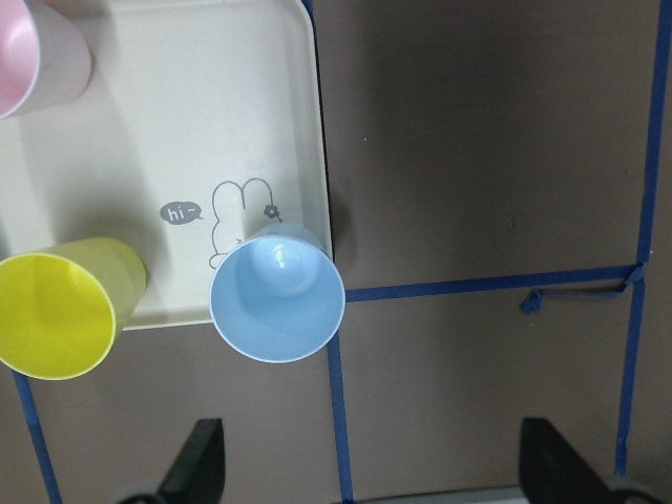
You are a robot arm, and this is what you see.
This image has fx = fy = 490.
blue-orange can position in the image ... Can't see any blue-orange can
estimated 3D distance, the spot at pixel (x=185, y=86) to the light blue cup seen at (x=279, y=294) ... 14.9 cm
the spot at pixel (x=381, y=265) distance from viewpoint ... 35.3 cm
